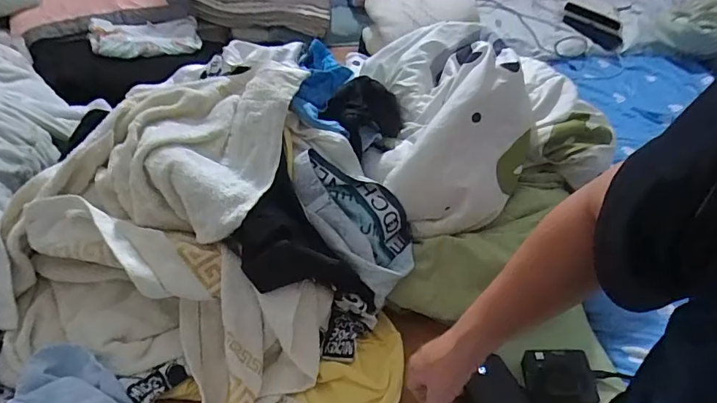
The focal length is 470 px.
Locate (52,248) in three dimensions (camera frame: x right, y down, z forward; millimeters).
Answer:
(-382, 59, 580)

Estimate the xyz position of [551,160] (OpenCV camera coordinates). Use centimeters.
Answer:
(29.6, -6.2, 72.4)

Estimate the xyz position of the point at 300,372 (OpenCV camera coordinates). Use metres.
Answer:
(-0.073, 0.215, 0.579)

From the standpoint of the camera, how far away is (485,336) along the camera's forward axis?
1.529 ft

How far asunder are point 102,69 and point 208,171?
2.242ft

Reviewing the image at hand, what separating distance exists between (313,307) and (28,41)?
108.0 cm

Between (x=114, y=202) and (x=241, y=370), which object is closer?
(x=241, y=370)

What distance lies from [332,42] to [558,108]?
867 mm

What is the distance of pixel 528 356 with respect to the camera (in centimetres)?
61.5

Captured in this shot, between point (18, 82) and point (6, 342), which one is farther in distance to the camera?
point (18, 82)

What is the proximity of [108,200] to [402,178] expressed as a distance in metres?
0.39

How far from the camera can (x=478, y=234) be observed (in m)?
0.66

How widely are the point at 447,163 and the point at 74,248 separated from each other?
495 millimetres

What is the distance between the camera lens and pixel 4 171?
702mm

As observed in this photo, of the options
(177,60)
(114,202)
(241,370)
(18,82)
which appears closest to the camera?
(241,370)

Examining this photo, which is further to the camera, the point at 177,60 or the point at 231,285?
the point at 177,60

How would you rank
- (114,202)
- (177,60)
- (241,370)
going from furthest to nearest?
(177,60)
(114,202)
(241,370)

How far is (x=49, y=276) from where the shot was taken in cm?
61.7

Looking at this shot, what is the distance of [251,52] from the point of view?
0.75 meters

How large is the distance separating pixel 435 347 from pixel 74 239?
46.0cm

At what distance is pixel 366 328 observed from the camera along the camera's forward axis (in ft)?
2.10

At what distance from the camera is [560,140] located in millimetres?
725

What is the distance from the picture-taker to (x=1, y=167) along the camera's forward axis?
70.0 cm
